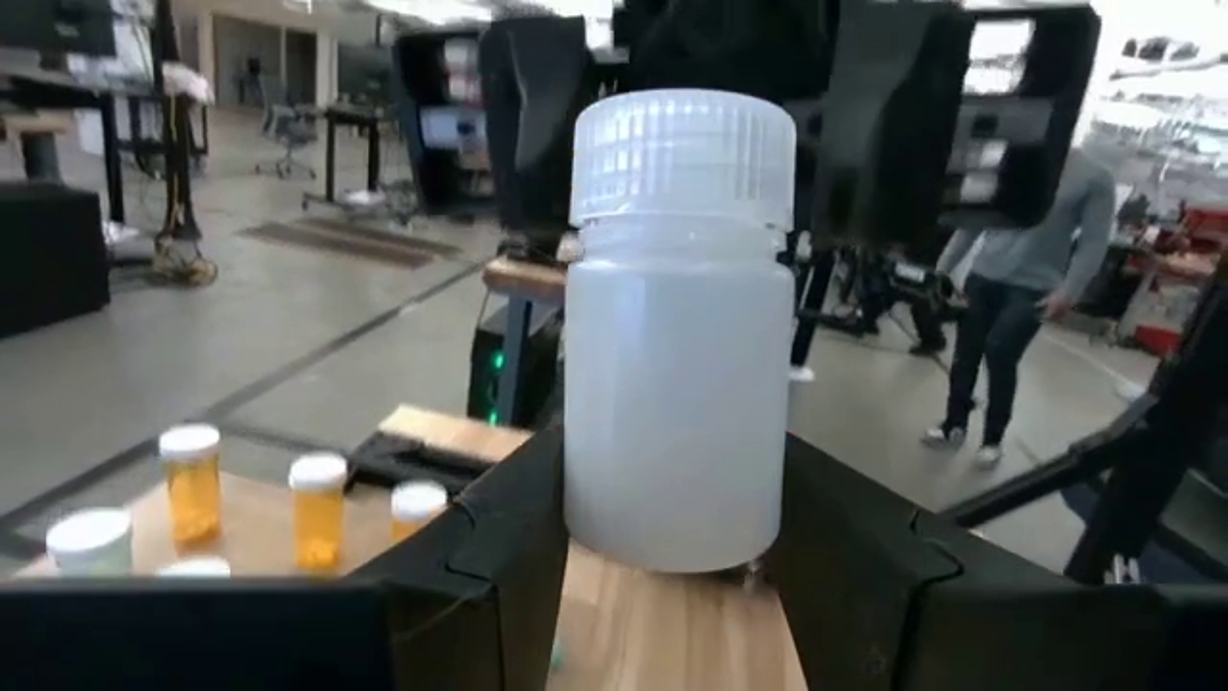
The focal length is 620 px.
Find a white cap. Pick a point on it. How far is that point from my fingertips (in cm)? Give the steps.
Where the fingertips would meet: at (675, 459), depth ≈ 11.0 cm
White cap: at (684, 150), depth ≈ 8.2 cm
Forward = object depth - fingertip depth = 8.2 - 11.0 = -2.8 cm
Right of the fingertips ≈ -0.1 cm
Down from the fingertips ≈ -4.5 cm
Total distance = sqrt(forward^2 + right^2 + down^2) = sqrt((-2.8)^2 + (-0.1)^2 + (-4.5)^2) = 5.3 cm
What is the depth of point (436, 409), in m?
2.61
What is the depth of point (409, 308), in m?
3.73
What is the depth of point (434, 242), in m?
5.28
